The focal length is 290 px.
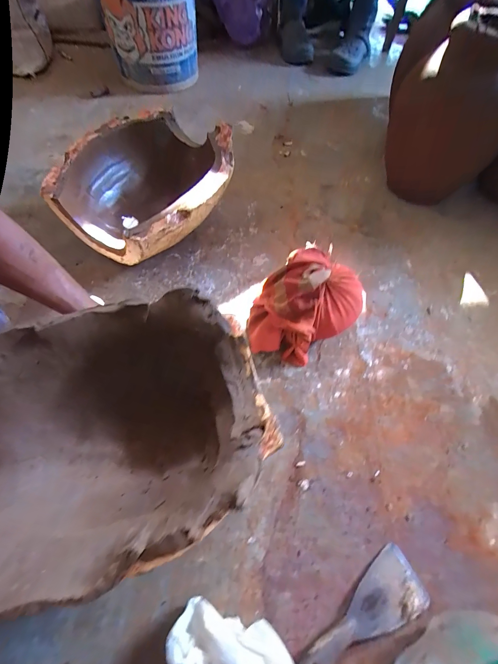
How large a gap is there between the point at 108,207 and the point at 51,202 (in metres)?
0.11

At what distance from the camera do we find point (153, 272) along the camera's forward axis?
0.61 m

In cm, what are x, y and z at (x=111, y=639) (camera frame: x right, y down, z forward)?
(-16.2, 36.2, 34.4)

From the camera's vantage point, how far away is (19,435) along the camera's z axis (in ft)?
1.24

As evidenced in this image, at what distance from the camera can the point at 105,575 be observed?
0.23m

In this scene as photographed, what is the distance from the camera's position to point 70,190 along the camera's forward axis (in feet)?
1.80

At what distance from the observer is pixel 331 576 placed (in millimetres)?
384

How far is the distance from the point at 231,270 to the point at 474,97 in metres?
0.67

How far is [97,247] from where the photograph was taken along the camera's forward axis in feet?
1.89

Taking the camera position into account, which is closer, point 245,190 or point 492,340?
point 492,340

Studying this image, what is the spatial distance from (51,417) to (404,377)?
1.845ft

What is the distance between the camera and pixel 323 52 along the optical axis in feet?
3.97

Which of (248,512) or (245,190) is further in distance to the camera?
(245,190)

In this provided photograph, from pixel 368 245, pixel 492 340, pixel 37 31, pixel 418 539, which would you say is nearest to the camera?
pixel 418 539

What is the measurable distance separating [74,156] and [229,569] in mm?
744

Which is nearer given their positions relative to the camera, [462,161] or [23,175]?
[23,175]

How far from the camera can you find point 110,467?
399 mm

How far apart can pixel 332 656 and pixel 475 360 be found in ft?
1.67

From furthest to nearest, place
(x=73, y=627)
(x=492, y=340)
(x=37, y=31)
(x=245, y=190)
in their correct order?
1. (x=37, y=31)
2. (x=245, y=190)
3. (x=492, y=340)
4. (x=73, y=627)

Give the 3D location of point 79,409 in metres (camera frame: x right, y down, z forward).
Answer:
(-0.235, 0.107, 0.404)

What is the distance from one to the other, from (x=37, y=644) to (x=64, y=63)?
1.67 meters

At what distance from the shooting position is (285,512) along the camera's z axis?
42.0 cm

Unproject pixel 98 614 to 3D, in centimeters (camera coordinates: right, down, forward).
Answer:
(-18.2, 34.1, 35.3)
